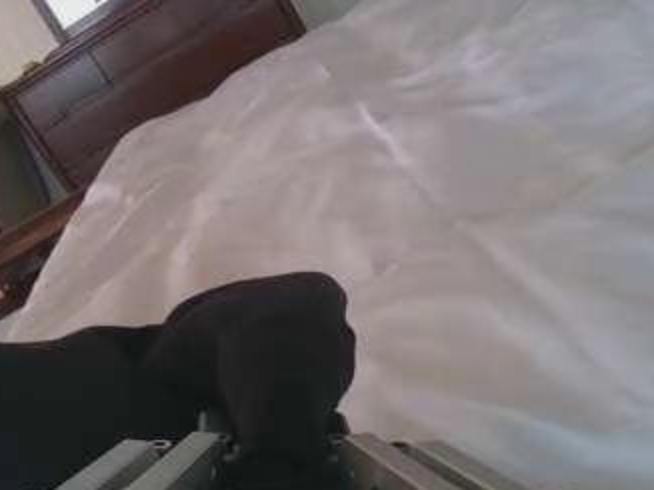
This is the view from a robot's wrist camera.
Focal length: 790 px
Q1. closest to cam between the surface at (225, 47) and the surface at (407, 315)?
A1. surface at (407, 315)

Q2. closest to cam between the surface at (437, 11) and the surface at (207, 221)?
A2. surface at (207, 221)

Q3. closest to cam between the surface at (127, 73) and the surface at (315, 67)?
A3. surface at (315, 67)

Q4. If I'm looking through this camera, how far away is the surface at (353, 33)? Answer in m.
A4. 1.315

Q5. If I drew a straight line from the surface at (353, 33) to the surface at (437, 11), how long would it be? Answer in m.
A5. 0.216

